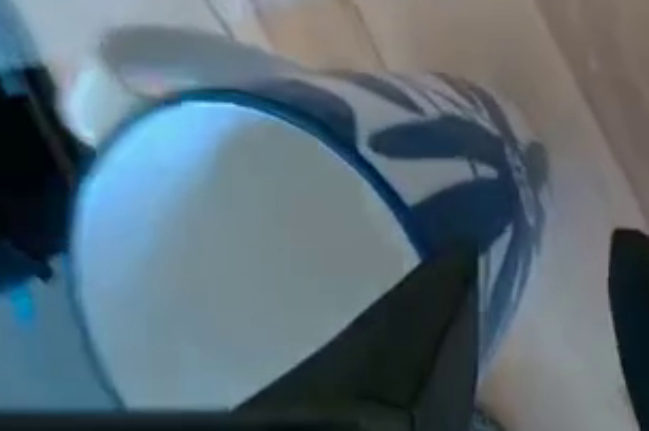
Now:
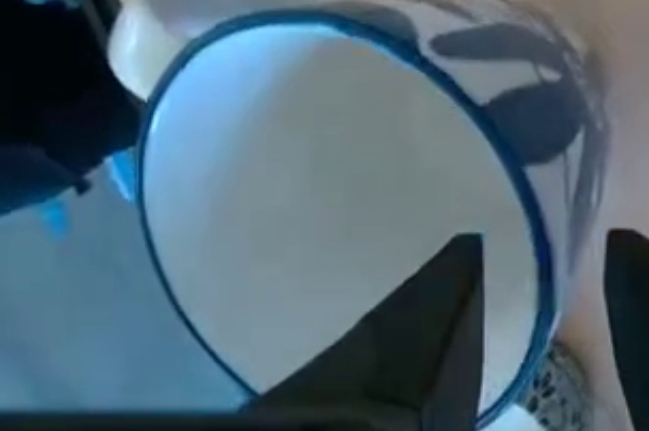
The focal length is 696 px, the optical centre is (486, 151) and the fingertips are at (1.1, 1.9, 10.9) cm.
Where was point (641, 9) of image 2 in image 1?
[533, 85]
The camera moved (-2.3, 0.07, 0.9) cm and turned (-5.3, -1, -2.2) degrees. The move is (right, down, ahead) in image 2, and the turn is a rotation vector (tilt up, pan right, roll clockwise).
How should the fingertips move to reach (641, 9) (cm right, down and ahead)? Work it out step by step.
Same point in image 1: (533, 85)
Lens distortion: small
Without the rotation = (533, 85) rotated by (5.3, 1, 2.2) degrees = (550, 21)
Disparity in x = 550 − 641 = -91 px
Pixels from centre = 550 − 486 = 64 px
Depth = (focal length × move right − pixels from centre × move ahead) ÷ disparity = (696 × (-2.3) − 64 × 0.9) ÷ (-91) = (-1600.8 − 57.6) ÷ (-91) = -1658.4 ÷ (-91) = 18.2 cm
Right of the camera = (x − centre x) × depth ÷ focal length = (641 − 486) × 18.2 ÷ 696 = 4.1 cm
Down from the camera = (y − centre y) × depth ÷ focal length = (9 − 151) × 18.2 ÷ 696 = -3.7 cm
From the fingertips = (right, down, depth) − fingertips = (4.1, -3.7, 18.2) − (1.1, 1.9, 10.9) = (3.0, -5.6, 7.3) cm
Between the fingers? no
